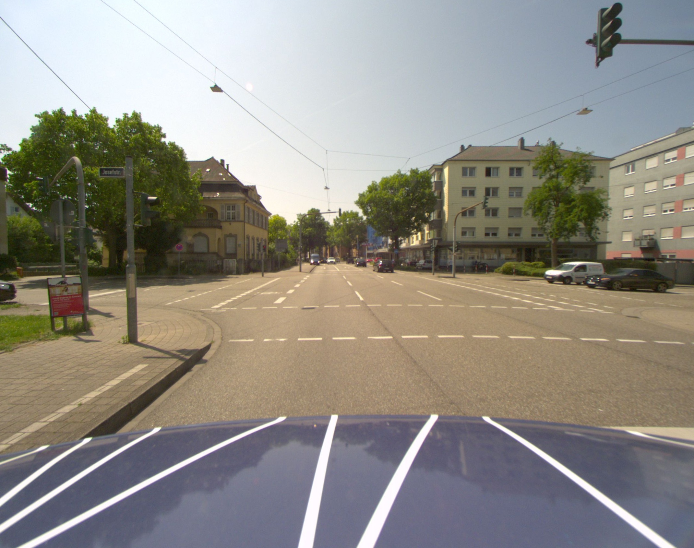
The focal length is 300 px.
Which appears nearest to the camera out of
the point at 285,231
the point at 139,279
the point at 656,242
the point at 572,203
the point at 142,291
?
the point at 142,291

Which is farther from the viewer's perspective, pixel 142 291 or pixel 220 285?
pixel 220 285

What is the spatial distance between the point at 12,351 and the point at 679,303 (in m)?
24.2

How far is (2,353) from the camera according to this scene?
4.88m

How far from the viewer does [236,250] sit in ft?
116

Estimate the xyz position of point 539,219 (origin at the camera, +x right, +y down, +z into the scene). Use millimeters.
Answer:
(26833, -7721, 42470)

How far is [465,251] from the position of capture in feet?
143

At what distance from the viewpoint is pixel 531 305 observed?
11720 millimetres

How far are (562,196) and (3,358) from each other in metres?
41.5

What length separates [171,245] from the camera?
27.3 meters

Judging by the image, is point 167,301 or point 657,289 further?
point 657,289

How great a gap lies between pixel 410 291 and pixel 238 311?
8.64m

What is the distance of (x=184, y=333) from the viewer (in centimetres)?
714

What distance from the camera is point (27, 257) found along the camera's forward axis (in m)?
41.3

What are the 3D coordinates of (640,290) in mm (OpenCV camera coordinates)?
(20324, 1107, 21494)

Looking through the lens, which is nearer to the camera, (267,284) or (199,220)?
(267,284)

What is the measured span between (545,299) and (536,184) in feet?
117

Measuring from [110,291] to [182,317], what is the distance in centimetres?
1142

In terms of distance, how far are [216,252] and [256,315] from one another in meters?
27.5

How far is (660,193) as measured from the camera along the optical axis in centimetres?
4580

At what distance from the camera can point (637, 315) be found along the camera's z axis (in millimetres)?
11039

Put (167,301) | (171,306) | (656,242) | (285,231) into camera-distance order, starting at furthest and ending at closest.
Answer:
1. (285,231)
2. (656,242)
3. (167,301)
4. (171,306)

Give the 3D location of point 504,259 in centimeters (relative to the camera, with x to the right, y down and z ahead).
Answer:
(2205, -206, 4263)
